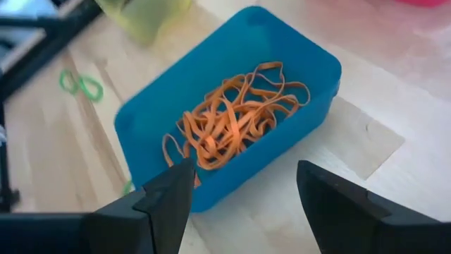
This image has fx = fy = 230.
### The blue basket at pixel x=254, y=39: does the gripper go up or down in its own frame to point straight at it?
Up

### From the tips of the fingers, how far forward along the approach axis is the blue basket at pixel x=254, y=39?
169 millimeters

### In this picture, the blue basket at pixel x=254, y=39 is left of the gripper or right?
Right

